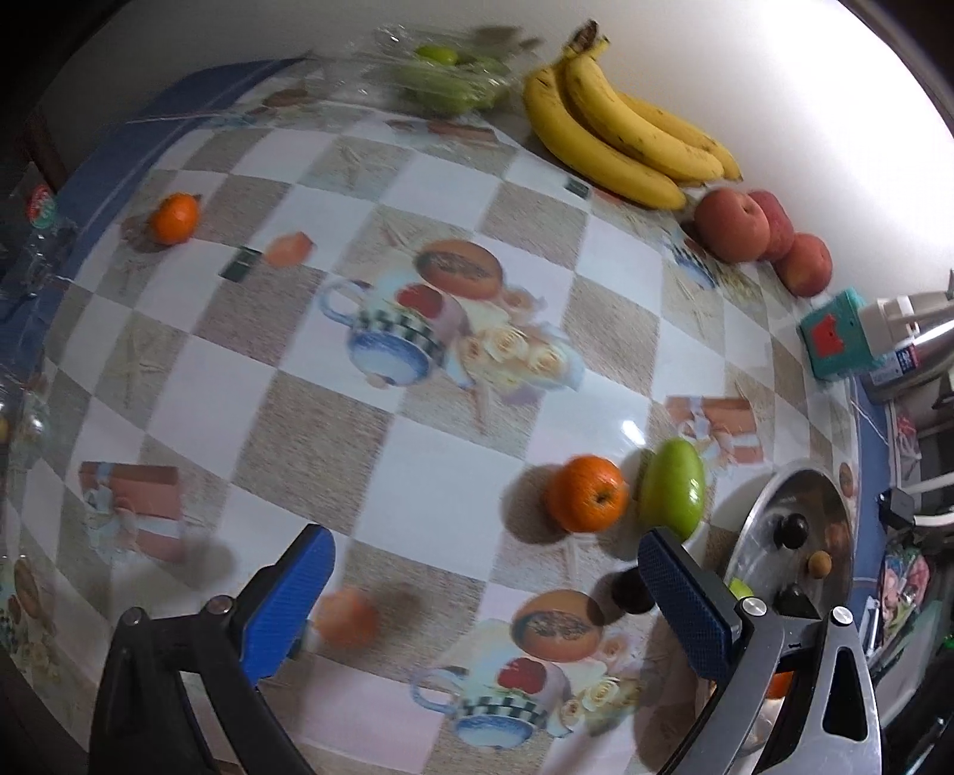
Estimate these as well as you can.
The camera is 170 mm above the table.
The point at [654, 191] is 21 mm above the table.
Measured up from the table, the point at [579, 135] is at 30 mm.
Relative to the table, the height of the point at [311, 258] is 0 mm.
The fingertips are 38 mm off the table.
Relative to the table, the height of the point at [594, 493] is 28 mm.
